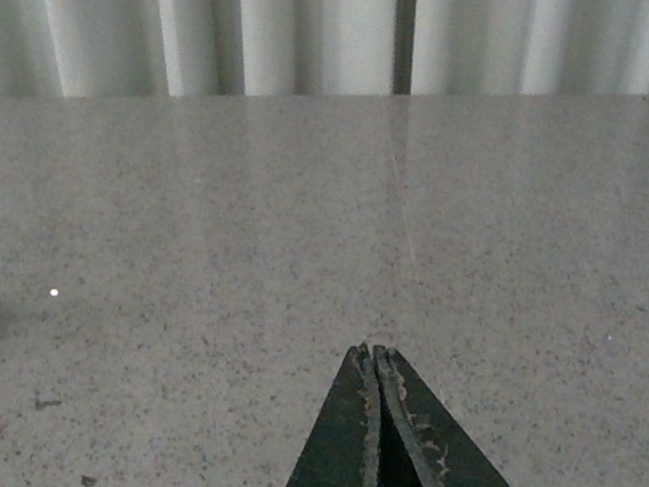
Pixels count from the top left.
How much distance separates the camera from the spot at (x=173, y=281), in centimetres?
About 39.1 centimetres.
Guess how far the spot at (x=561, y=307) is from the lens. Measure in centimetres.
About 37.6 centimetres.
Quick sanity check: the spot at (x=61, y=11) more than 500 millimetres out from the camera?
Yep.
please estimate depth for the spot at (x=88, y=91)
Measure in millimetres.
About 693 millimetres.
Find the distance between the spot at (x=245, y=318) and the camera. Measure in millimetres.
About 363 millimetres.
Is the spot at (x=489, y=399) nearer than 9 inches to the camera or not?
Nope.
